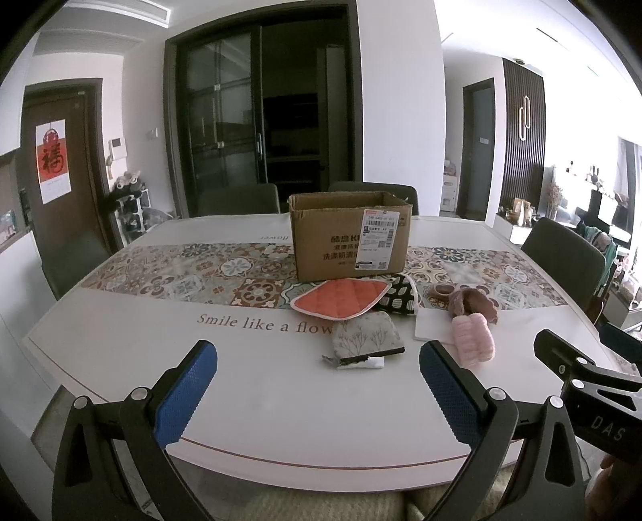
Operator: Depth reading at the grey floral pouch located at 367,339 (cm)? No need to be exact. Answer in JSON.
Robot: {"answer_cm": 34}
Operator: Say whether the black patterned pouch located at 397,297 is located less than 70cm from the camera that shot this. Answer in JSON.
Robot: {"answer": true}
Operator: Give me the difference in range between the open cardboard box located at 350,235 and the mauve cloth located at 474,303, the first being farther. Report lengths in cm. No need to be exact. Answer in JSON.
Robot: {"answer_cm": 10}
